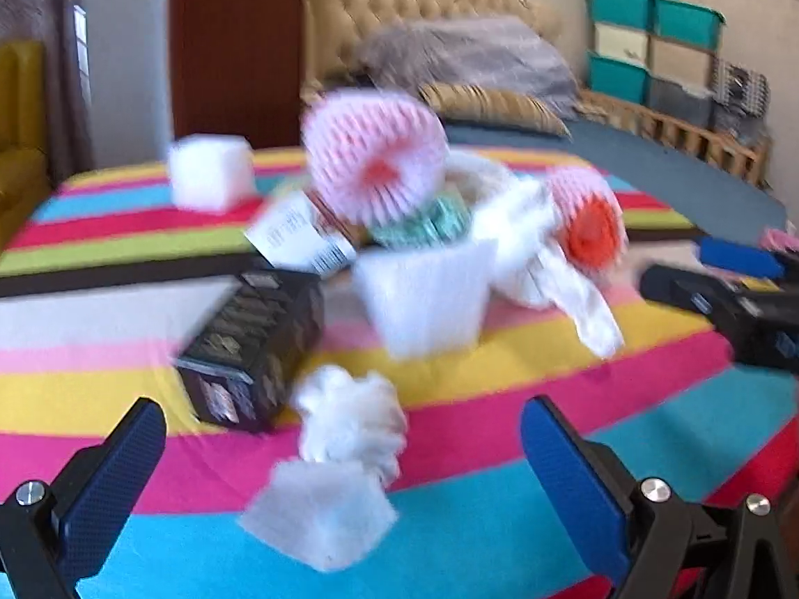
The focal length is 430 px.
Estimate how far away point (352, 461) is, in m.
0.153
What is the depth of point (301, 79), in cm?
80.0
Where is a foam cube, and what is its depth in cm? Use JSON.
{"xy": [211, 170], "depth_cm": 37.5}
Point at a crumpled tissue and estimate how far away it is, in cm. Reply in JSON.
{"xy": [352, 423], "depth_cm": 16.9}
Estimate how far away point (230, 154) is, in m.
0.367
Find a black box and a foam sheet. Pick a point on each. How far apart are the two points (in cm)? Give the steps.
Black box: at (255, 353), depth ≈ 18.9 cm
Foam sheet: at (422, 296), depth ≈ 22.3 cm
Difference across the image ≈ 8.5 cm
Depth difference = 22.3 − 18.9 = 3.4 cm
Distance = √(difference across the image² + depth difference²) = √(8.5² + 3.4²) = 9.2 cm
